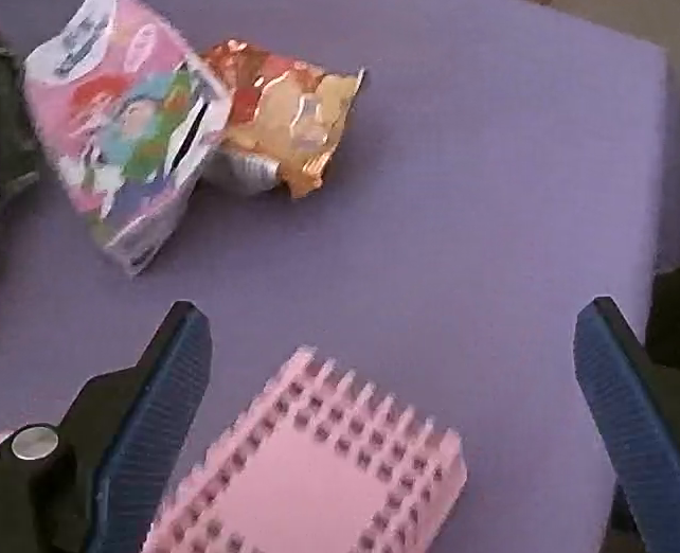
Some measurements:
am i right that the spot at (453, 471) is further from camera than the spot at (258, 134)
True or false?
False.
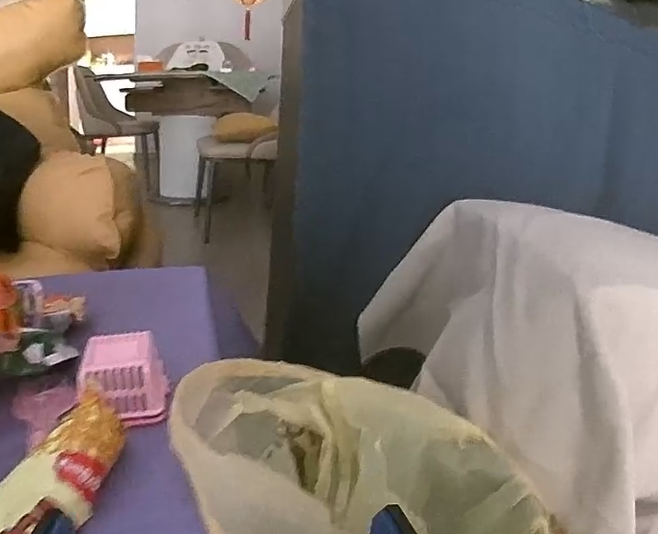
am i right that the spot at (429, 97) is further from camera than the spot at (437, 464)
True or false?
True.
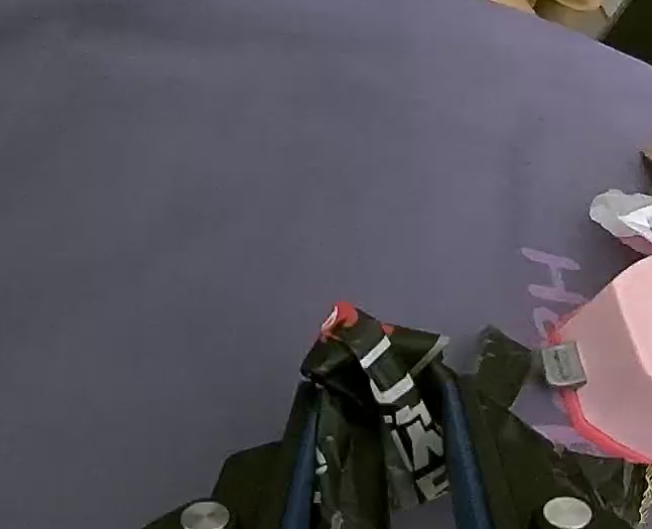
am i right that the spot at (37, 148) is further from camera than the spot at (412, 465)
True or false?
True.
